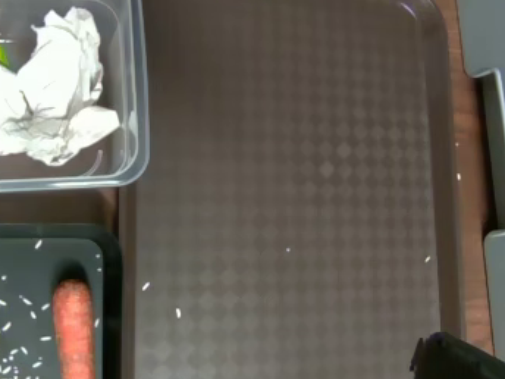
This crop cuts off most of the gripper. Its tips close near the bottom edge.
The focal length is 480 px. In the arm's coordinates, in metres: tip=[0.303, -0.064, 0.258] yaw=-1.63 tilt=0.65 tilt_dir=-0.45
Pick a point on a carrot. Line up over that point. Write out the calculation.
Carrot: pixel (74, 296)
Going straight down, the gripper lands at: (88, 286)
Offset right in the picture ~ -0.012 m
Offset up in the picture ~ -0.005 m
Picture right, in the arm's axes = (cos(yaw), sin(yaw)) = (cos(-1.63), sin(-1.63)) = (-0.059, -0.998)
Picture up, in the arm's axes = (-sin(yaw), cos(yaw)) = (0.998, -0.059)
Move = offset right * picture right + offset up * picture up = -0.012 * (-0.059, -0.998) + (-0.005) * (0.998, -0.059) = (-0.004, 0.012) m
Target = tip + move = (0.303, -0.064) + (-0.004, 0.012) = (0.299, -0.052) m
Length of the move = sqrt((-0.004)**2 + 0.012**2) = 0.013 m
Lined up before moving (within 0.02 m)? 0.013 < 0.02, so yes
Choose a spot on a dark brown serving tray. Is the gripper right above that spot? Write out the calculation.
Dark brown serving tray: pixel (288, 213)
Going straight down, the gripper lands at: (88, 286)
Offset right in the picture ~ 0.161 m
Offset up in the picture ~ 0.059 m
Picture right, in the arm's axes = (cos(yaw), sin(yaw)) = (cos(-1.63), sin(-1.63)) = (-0.059, -0.998)
Picture up, in the arm's axes = (-sin(yaw), cos(yaw)) = (0.998, -0.059)
Move = offset right * picture right + offset up * picture up = 0.161 * (-0.059, -0.998) + 0.059 * (0.998, -0.059) = (0.049, -0.164) m
Target = tip + move = (0.303, -0.064) + (0.049, -0.164) = (0.352, -0.228) m
Length of the move = sqrt(0.049**2 + (-0.164)**2) = 0.171 m
Lined up (within 0.02 m)? 0.171 >= 0.02, so no
